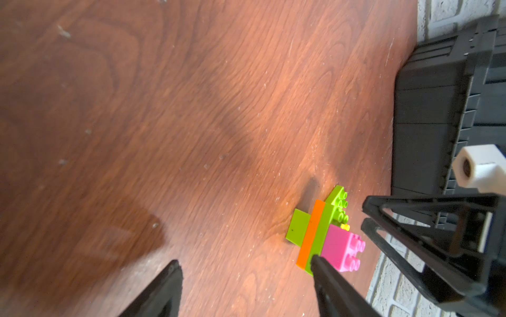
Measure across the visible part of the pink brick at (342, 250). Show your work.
Actual span ≈ 3.0 cm
Edges: (323, 244), (356, 255)
Apparent span = √((356 − 323)² + (255 − 244)²) = 35 px
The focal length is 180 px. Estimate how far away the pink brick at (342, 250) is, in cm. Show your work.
Depth = focal length × actual span ÷ apparent span = 180 × 3.0 ÷ 35 = 15.4 cm
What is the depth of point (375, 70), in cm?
27.6
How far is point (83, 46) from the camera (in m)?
0.072
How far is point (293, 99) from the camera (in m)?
0.161
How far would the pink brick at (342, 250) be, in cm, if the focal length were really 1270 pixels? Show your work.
Depth = focal length × actual span ÷ apparent span = 1270 × 3.0 ÷ 35 = 108.9 cm
